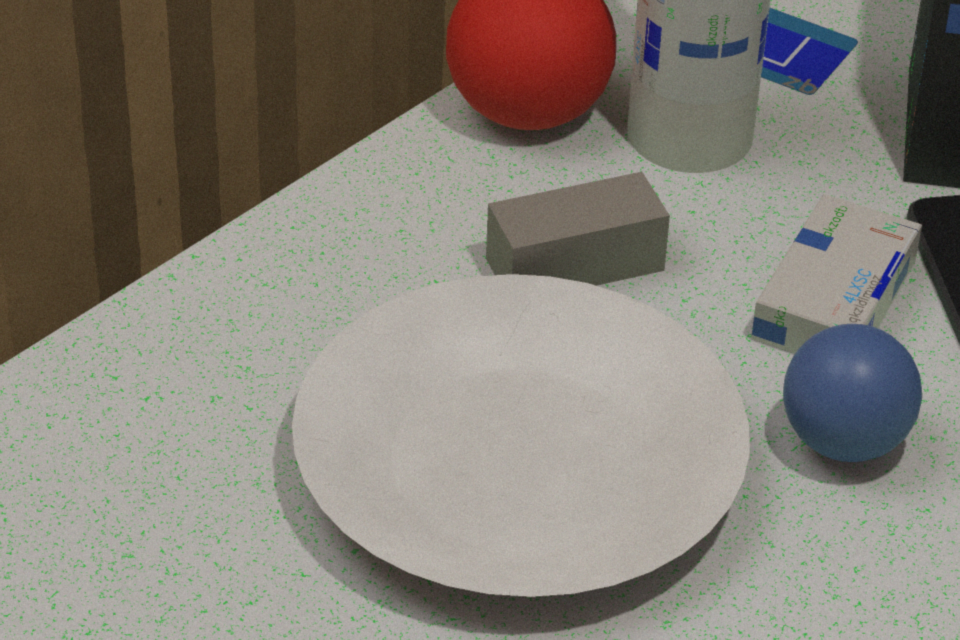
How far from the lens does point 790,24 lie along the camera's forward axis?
1326mm

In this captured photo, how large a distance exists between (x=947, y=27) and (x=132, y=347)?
386 millimetres

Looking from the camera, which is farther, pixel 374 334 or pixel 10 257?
pixel 10 257

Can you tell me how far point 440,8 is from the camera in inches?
74.34

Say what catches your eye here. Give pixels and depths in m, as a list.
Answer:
- plate (521,435): 1.100 m
- block (581,232): 1.154 m

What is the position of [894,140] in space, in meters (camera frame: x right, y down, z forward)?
(0.197, -0.085, 1.260)

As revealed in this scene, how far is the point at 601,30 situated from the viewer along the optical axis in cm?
122.2

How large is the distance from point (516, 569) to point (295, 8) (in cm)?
80.0

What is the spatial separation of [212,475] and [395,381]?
0.290ft

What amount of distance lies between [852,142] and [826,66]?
0.194ft

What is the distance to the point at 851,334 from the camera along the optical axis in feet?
3.52

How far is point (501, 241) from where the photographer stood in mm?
1159

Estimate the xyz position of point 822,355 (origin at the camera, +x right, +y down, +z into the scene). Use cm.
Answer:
(13.8, 1.4, 107.0)

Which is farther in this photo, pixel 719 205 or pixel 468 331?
pixel 719 205

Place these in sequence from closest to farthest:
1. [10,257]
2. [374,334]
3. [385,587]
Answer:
[385,587] < [374,334] < [10,257]

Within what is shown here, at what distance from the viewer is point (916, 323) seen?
3.819 feet

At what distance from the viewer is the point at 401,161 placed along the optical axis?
1238 millimetres

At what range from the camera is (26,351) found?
3.725 ft
